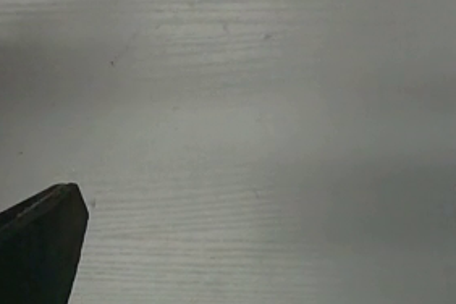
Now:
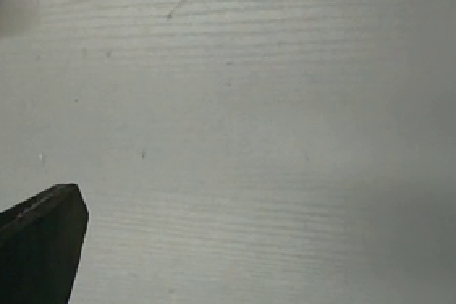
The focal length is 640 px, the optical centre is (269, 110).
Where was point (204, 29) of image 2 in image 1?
[148, 75]
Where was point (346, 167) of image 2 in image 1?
[297, 202]
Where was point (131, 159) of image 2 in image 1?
hidden
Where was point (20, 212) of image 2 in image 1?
on the gripper
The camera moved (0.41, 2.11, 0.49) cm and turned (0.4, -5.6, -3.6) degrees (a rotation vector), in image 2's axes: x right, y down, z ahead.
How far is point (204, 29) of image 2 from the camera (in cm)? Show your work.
Same point in image 1: (148, 75)
Lens distortion: small
Corrected for the turn = (148, 75) rotated by (-0.4, 5.6, 3.6) degrees = (214, 74)
Disparity in y = 74 − 29 = 45 px
Pixels from centre = 74 − 110 = -36 px
Depth = (focal length × move down − pixels from centre × move ahead) ÷ disparity = (640 × 2.11 − (-36) × 0.49) ÷ 45 = (1350.4 − (-17.64)) ÷ 45 = 1368.04 ÷ 45 = 30.4 cm
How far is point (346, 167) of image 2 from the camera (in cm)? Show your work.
Same point in image 1: (297, 202)
Lens distortion: small
Corrected for the turn = (297, 202) rotated by (-0.4, 5.6, 3.6) degrees = (354, 211)
Disparity in y = 211 − 167 = 44 px
Pixels from centre = 211 − 110 = 101 px
Depth = (focal length × move down − pixels from centre × move ahead) ÷ disparity = (640 × 2.11 − 101 × 0.49) ÷ 44 = (1350.4 − 49.49) ÷ 44 = 1300.91 ÷ 44 = 29.6 cm
